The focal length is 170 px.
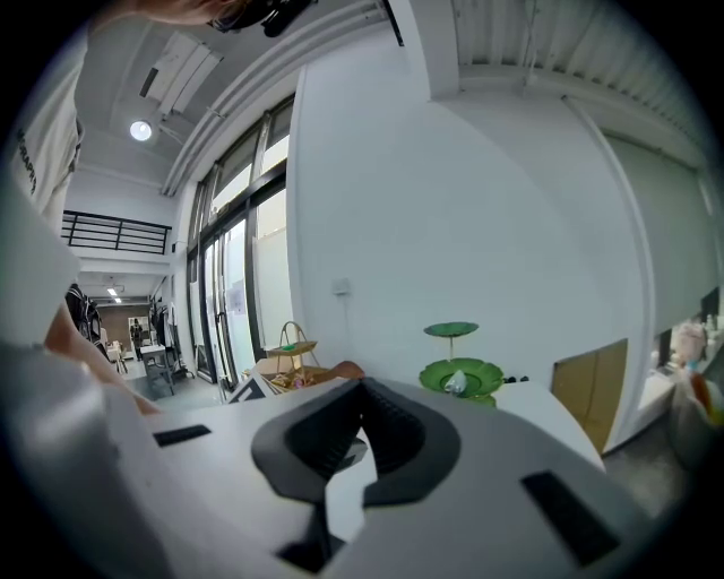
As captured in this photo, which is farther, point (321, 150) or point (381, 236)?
point (321, 150)

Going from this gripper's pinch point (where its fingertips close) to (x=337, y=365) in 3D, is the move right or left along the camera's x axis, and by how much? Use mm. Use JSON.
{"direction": "left", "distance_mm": 128}

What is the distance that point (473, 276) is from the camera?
2.285 feet

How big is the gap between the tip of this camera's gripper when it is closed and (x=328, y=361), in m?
0.967

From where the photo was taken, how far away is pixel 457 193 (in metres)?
0.711

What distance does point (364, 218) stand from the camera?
0.885 m

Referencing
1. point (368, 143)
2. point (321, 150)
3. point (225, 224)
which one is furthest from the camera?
point (225, 224)

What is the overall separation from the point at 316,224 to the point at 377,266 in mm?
490

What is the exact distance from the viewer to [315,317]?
1.010 m

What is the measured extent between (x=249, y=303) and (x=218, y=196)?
234.5 cm

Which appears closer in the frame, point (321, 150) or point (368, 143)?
point (368, 143)

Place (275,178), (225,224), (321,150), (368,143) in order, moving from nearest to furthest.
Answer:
(368,143), (321,150), (275,178), (225,224)

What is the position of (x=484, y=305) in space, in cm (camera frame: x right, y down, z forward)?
(54.8, 6.3, 67.8)

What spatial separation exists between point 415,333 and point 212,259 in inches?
121.26

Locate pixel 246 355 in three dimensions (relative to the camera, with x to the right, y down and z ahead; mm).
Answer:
(-1492, 810, 1846)

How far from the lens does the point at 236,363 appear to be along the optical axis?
1960mm

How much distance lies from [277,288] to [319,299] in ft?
2.807

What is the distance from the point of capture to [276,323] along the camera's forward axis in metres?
1.619

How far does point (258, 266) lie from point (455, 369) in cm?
201.5

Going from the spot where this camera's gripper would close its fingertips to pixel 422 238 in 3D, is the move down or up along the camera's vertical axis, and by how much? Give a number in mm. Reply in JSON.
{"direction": "up", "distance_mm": 313}

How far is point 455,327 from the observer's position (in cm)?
54.3

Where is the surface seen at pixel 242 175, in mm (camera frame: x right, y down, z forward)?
(-1835, -1764, 1973)

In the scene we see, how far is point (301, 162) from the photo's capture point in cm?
107.7

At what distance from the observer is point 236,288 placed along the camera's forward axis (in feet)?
6.150

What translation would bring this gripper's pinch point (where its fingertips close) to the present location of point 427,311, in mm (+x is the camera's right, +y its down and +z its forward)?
(306, 40, 668)

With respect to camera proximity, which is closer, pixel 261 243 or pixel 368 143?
pixel 368 143

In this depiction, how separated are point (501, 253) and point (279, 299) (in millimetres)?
1757
